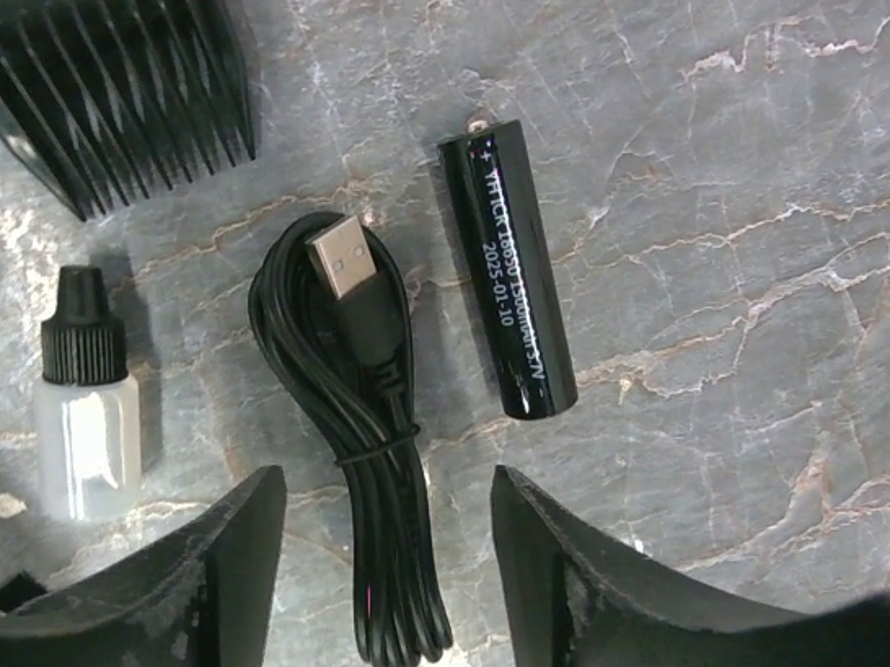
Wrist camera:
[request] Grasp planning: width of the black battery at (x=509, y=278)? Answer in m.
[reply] Something like 0.017 m.
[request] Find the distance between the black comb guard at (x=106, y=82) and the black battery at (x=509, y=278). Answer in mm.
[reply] My estimate is 87 mm.
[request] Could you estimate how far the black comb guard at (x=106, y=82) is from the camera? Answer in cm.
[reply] Close to 11.9 cm.
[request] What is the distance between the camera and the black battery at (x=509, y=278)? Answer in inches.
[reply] It's roughly 5.4 in from the lens.
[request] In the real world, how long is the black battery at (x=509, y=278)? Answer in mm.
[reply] My estimate is 64 mm.
